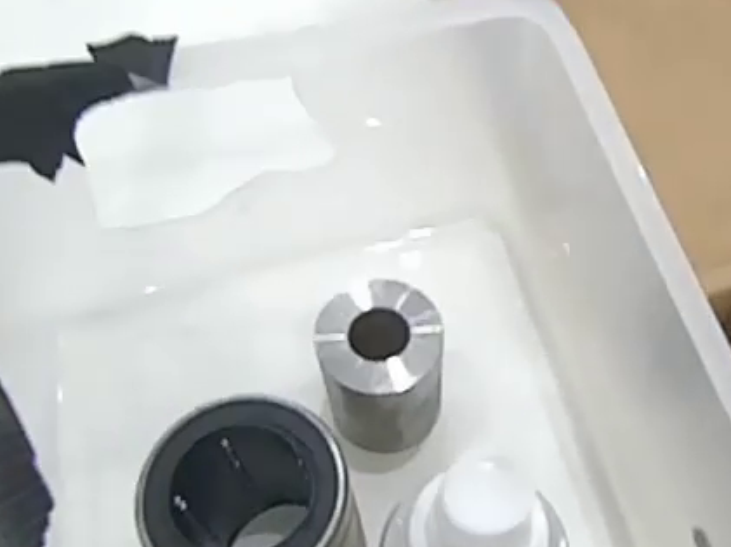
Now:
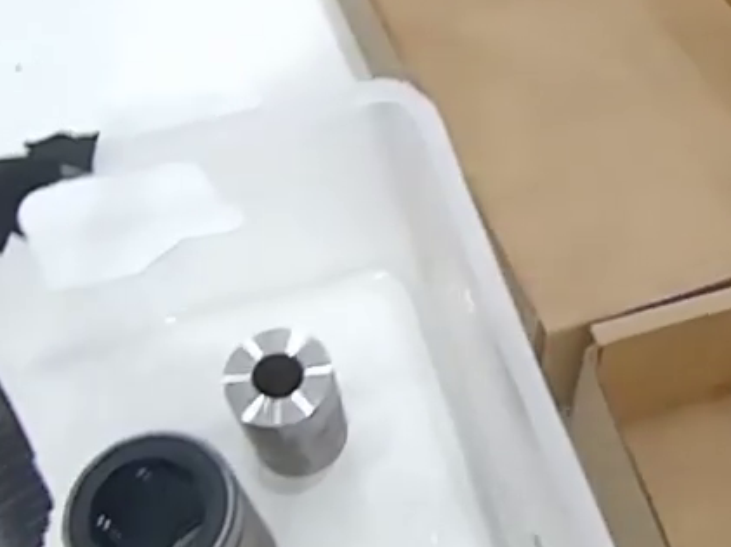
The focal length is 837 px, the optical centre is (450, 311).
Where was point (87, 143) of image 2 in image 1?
[163, 47]
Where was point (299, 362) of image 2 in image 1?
[404, 318]
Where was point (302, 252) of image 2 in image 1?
[391, 197]
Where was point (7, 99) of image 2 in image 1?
[43, 19]
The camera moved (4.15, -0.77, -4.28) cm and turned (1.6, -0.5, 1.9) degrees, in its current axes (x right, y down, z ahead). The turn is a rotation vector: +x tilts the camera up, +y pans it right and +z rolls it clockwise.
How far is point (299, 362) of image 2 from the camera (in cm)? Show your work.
Same point in image 1: (404, 318)
Lens distortion: small
Without the rotation = (404, 318) rotated by (-1.6, 0.5, -1.9) degrees = (412, 343)
Shift in x = 412 - 299 = 113 px
Pixels from centre = 412 - 450 = -38 px
Depth = (focal length * move right - pixels from centre * move ahead) / shift = (837 * 4.15 - (-38) * (-4.28)) / 113 = (3473.55 - 162.64) / 113 = 3310.91 / 113 = 29.3 cm
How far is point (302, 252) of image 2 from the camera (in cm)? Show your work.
Same point in image 1: (391, 197)
Lens distortion: small
Without the rotation = (391, 197) rotated by (-1.6, 0.5, -1.9) degrees = (395, 223)
Shift in x = 395 - 302 = 93 px
Pixels from centre = 395 - 450 = -55 px
Depth = (focal length * move right - pixels from centre * move ahead) / shift = (837 * 4.15 - (-55) * (-4.28)) / 93 = (3473.55 - 235.4) / 93 = 3238.15 / 93 = 34.8 cm
